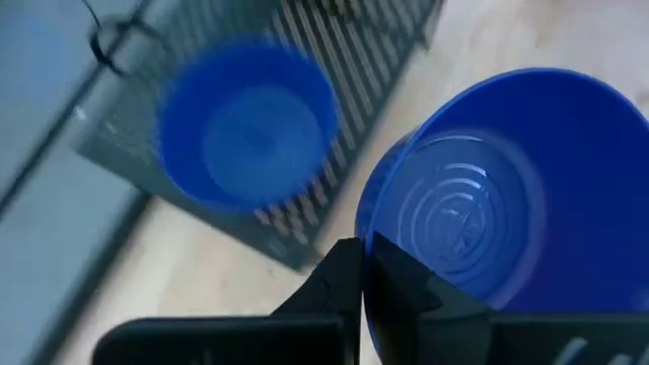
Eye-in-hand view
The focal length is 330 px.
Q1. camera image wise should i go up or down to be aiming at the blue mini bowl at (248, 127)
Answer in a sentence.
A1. Per the wrist feed, pointing the jaws at the blue mini bowl at (248, 127) needs a move up.

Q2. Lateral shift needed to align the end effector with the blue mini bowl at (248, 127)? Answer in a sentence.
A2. For the fingers to line up with the blue mini bowl at (248, 127), the hand should shift 7.1 cm left.

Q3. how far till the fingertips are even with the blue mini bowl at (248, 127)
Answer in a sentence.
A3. Looking down the gripper's axis, the fingertips are behind the blue mini bowl at (248, 127) by 15.6 cm.

